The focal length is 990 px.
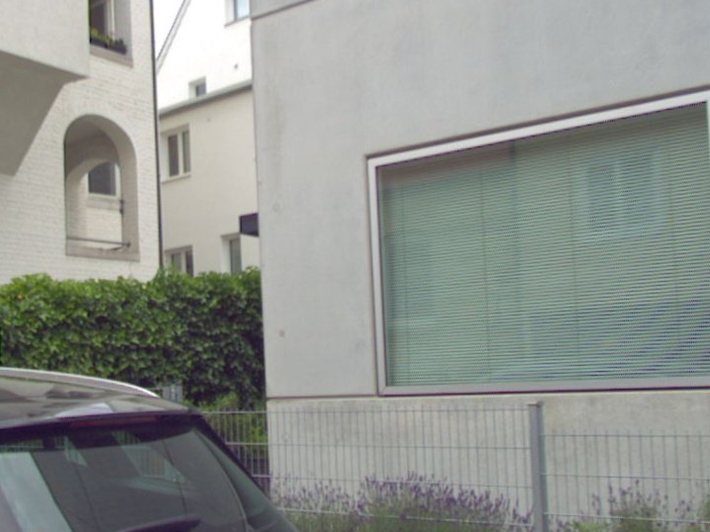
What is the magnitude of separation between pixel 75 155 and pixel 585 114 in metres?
12.3

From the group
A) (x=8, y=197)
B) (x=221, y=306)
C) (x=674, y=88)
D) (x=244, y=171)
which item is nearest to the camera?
(x=674, y=88)

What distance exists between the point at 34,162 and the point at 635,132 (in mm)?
10082

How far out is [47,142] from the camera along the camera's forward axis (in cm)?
1451

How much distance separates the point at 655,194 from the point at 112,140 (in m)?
9.69

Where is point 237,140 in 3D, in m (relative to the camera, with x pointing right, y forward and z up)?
(-2.95, 24.64, 3.01)

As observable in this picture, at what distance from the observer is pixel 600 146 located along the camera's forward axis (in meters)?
6.58

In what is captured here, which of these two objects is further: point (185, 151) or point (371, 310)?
point (185, 151)

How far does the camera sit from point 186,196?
25.5 meters

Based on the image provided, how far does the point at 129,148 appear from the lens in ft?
53.4

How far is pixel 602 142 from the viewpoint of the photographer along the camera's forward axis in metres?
6.57

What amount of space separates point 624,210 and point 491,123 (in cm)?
1313

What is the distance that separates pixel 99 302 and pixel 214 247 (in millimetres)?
15508

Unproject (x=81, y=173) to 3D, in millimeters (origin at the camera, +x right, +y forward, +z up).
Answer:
(-4871, 17318, 1647)

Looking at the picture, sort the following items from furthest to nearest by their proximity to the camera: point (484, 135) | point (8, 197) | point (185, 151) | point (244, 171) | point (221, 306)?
point (185, 151) > point (244, 171) > point (8, 197) > point (221, 306) > point (484, 135)

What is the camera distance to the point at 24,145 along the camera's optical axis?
44.4 feet

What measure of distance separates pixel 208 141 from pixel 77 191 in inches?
315

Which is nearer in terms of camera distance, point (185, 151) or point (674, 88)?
point (674, 88)

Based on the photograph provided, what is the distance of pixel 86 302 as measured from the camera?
9274 millimetres

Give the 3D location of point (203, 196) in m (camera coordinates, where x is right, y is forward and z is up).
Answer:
(-3.86, 25.13, 1.74)

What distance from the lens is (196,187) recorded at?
2528 cm

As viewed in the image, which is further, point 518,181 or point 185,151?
point 185,151

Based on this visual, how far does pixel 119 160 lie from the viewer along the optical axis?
1660 centimetres
